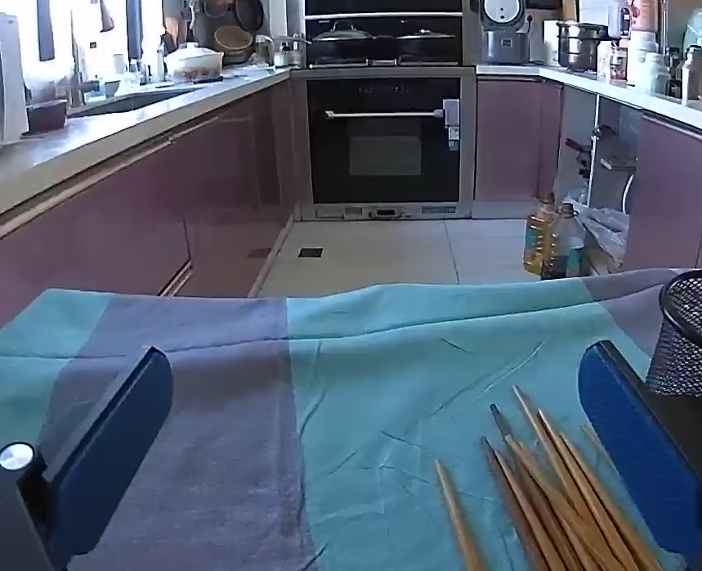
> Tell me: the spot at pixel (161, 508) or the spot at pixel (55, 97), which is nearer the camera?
Looking at the spot at pixel (161, 508) and the spot at pixel (55, 97), what sits nearer the lens is the spot at pixel (161, 508).
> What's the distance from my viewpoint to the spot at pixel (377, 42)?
The depth of the spot at pixel (377, 42) is 2397 mm.
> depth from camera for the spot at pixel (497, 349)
The camera sees the spot at pixel (497, 349) at a depth of 343 mm.
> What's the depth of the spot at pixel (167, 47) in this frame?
From the viewpoint of this photo, the spot at pixel (167, 47) is 2096 mm away.
